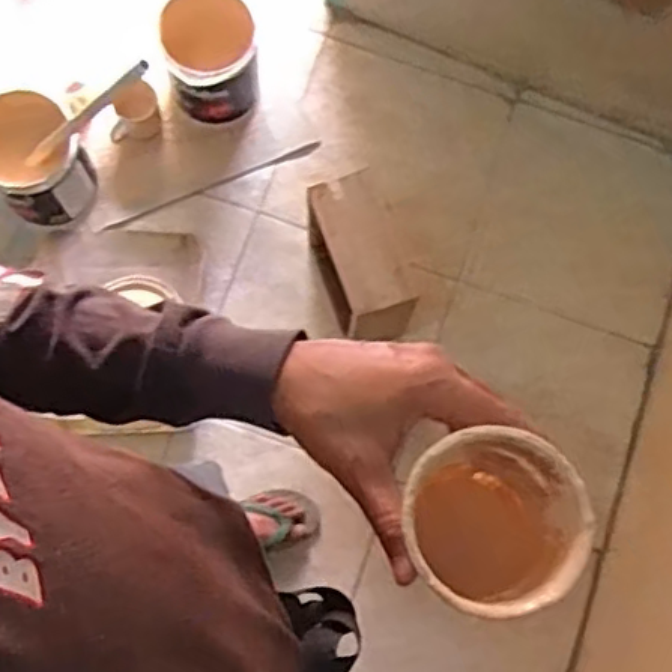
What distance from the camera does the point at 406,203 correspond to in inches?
66.76

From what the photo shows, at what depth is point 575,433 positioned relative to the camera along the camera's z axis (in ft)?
4.945

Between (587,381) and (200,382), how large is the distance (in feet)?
4.013

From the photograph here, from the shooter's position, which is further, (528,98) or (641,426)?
(528,98)

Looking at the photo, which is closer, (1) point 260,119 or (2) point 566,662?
(2) point 566,662

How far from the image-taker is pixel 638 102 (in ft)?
5.386

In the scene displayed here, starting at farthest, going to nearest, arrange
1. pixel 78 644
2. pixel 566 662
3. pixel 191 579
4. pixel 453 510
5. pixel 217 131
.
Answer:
pixel 217 131 > pixel 566 662 > pixel 453 510 > pixel 191 579 > pixel 78 644

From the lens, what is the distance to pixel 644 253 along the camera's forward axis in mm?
1633

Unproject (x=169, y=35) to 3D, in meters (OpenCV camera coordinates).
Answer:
(-0.285, -0.513, 1.515)

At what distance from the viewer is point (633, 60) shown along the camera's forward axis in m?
1.579

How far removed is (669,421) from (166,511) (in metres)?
1.242

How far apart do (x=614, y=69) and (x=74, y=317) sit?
141.2 cm

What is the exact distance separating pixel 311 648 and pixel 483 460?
0.556 feet

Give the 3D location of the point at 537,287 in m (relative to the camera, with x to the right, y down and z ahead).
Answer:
(0.394, -0.088, 1.646)

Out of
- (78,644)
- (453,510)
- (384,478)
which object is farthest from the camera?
(453,510)

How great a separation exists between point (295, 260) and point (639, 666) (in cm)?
94.0

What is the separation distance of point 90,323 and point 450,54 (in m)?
1.447

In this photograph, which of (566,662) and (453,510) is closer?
(453,510)

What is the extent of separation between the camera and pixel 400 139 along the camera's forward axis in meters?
1.724

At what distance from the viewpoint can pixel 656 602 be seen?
133.5 cm

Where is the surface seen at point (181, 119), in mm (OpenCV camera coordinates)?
(-290, -403, 1646)

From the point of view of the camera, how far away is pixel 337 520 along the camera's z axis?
1512mm

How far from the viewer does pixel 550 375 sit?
1.563m
